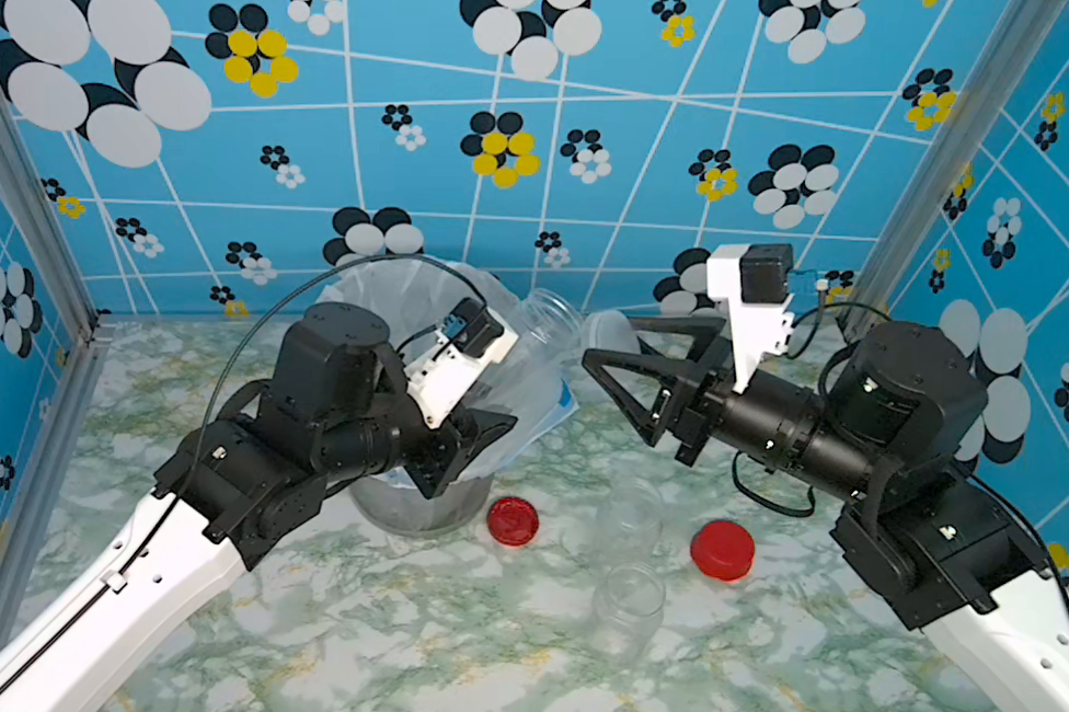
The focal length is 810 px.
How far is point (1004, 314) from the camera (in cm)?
95.8
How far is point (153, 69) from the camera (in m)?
0.964
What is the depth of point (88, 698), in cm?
43.4
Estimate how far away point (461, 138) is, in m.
1.039
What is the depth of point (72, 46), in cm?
94.2
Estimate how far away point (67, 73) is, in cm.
96.2
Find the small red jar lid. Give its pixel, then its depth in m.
(513, 521), 1.011 m
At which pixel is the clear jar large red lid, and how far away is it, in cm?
(622, 628), 92.8 cm
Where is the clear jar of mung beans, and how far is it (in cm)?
(635, 538), 100.9 cm
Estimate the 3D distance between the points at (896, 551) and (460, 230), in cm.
78.4
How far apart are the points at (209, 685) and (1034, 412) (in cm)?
97.3
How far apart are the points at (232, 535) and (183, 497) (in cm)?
4.0
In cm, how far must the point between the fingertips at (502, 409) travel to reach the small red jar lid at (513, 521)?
37.0
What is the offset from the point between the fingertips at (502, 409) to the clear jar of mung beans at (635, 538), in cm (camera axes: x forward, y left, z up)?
33.3, -20.2, -16.9
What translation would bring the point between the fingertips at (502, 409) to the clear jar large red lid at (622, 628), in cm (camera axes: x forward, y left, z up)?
25.2, -16.5, -25.8
